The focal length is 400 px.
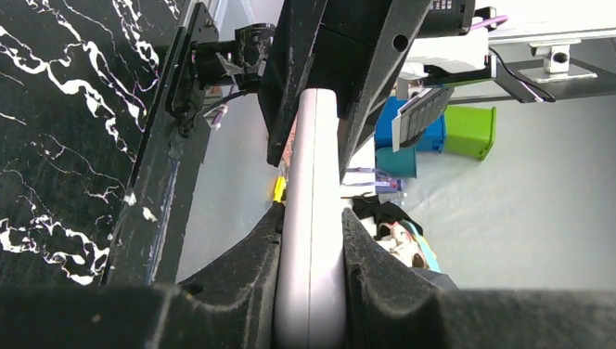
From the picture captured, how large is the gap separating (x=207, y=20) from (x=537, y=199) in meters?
2.787

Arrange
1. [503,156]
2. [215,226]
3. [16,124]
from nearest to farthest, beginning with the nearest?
[16,124], [215,226], [503,156]

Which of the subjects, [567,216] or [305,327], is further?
[567,216]

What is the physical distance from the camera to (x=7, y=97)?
0.954ft

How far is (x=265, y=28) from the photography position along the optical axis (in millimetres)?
505

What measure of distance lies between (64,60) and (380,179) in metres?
2.565

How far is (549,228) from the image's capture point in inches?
103.85

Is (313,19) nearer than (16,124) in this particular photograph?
Yes

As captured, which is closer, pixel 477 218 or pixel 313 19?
pixel 313 19

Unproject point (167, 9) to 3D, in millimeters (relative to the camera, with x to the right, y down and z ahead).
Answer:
(-180, -211, 508)

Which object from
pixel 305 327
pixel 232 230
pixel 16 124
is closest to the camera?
pixel 305 327

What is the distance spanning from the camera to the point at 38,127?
1.037 ft

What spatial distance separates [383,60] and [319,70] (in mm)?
49

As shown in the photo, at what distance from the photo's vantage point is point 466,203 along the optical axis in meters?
2.846

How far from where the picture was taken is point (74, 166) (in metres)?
0.352

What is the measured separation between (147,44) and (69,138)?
0.555ft

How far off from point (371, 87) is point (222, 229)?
1.645ft

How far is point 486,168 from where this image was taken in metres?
2.922

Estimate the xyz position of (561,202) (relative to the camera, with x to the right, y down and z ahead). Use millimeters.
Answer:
(1739, 193, 2689)

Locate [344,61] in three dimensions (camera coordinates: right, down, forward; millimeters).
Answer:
(22, -67, 237)

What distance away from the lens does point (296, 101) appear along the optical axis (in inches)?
7.58

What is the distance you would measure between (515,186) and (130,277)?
2910 mm

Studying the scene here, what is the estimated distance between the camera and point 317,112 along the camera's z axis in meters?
0.162
